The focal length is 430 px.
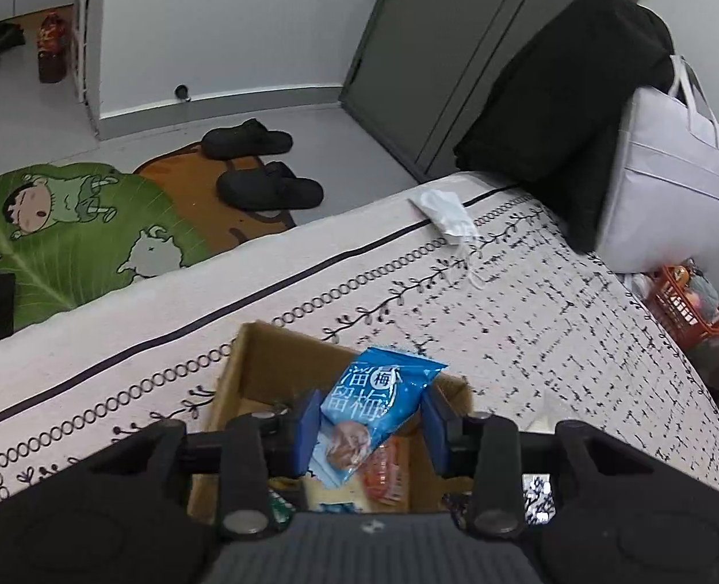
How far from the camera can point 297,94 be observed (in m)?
1.386

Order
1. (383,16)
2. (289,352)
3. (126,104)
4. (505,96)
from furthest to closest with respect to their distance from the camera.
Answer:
(383,16)
(126,104)
(505,96)
(289,352)

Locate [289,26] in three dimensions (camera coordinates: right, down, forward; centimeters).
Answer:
(-22.4, -83.3, 114.2)

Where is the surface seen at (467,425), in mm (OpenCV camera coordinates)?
(28, 34, 104)

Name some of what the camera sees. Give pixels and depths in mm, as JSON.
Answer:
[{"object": "green cartoon rug", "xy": [83, 232], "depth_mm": 835}, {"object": "blue snack packet", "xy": [377, 400], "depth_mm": 150}, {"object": "patterned bedspread", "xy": [520, 314], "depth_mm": 450}, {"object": "white face mask", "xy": [446, 210], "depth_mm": 469}, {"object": "cardboard box", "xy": [256, 365], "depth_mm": 267}]

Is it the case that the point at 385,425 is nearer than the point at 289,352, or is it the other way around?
the point at 385,425

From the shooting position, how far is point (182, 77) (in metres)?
1.073

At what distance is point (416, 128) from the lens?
1317 mm

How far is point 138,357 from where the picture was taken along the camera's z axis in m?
0.297

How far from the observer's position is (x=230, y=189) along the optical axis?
1011mm

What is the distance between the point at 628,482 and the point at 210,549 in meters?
0.072

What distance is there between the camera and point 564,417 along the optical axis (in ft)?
1.257

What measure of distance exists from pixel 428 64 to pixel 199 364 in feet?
3.989

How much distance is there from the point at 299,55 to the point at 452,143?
23.21 inches

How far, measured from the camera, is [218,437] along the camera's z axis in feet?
0.307

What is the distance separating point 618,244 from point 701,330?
0.622 feet

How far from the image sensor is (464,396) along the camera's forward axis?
0.268 m

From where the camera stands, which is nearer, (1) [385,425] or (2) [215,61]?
(1) [385,425]
